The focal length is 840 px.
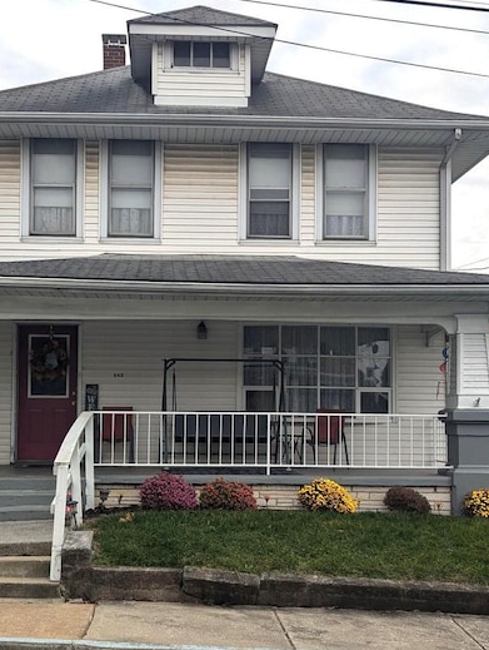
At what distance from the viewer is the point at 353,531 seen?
31.1 ft

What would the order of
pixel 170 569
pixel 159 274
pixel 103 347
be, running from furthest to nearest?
1. pixel 103 347
2. pixel 159 274
3. pixel 170 569

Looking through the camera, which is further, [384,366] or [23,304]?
[384,366]

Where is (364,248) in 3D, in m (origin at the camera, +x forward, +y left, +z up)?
(13.28, -1.87, 1.18)

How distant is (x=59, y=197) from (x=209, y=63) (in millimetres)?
3378

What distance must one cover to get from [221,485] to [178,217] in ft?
15.1

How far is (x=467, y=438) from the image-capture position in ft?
36.9

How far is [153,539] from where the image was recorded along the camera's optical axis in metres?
8.54

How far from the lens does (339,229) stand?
13.4 m

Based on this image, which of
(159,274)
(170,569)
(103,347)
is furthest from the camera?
(103,347)

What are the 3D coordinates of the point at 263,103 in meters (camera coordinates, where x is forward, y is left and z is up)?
(13.90, -0.30, 3.59)

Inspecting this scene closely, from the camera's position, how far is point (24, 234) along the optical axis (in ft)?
42.0

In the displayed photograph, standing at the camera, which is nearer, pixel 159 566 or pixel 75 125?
pixel 159 566

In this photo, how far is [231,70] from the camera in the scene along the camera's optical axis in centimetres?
1383

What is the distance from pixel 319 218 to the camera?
13303mm

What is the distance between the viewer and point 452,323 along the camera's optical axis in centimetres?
1144

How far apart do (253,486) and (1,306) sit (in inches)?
160

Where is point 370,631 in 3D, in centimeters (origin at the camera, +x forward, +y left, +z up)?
(691, -105, -255)

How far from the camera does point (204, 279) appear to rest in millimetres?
10892

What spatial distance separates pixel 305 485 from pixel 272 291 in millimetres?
2547

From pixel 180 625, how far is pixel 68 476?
228 cm

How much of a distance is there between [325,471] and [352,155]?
5.19m

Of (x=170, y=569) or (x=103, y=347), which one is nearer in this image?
(x=170, y=569)
